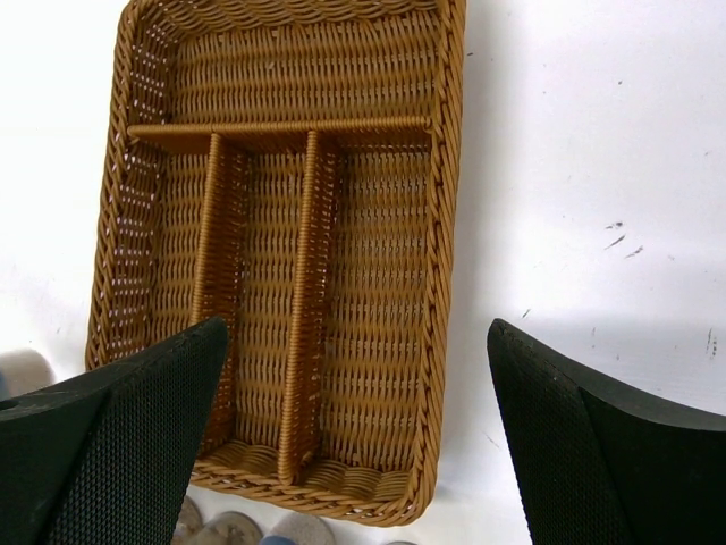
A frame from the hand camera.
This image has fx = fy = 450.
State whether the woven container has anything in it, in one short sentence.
The woven container is empty.

How far must the end effector move forward until its tips are level with the empty basket at x=284, y=261?
Roughly 16.5 cm.

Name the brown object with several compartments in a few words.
A divided wicker basket

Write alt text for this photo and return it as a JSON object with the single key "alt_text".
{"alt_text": "Overhead view of an empty brown wicker basket with four compartments on a scuffed white surface, with two dark gripper fingers in the foreground."}

